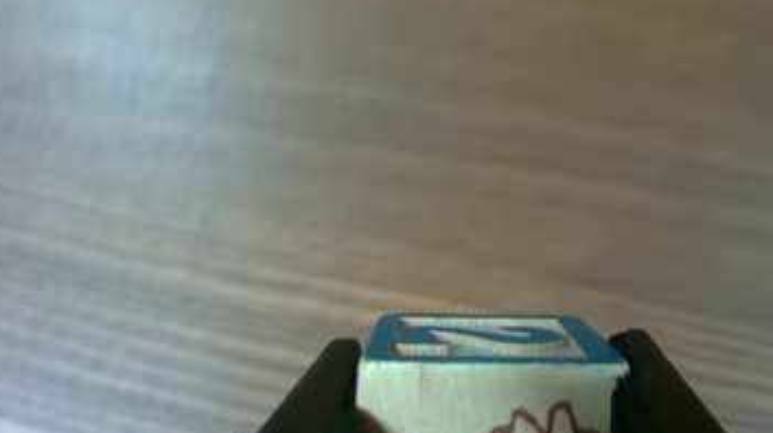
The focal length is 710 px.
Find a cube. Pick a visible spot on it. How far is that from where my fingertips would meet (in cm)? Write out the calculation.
Where the fingertips would meet: at (486, 377), depth ≈ 9.5 cm
Cube: at (485, 388), depth ≈ 7.7 cm
Ahead = object depth − fingertip depth = 7.7 − 9.5 = -1.8 cm
Right of the fingertips ≈ 0.0 cm
Down from the fingertips ≈ -0.5 cm
Straight-line distance = √(ahead² + right² + down²) = √((-1.8)² + 0.0² + (-0.5)²) = 1.9 cm
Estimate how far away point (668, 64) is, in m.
0.264
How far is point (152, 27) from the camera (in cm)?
24.3
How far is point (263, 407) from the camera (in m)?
0.241
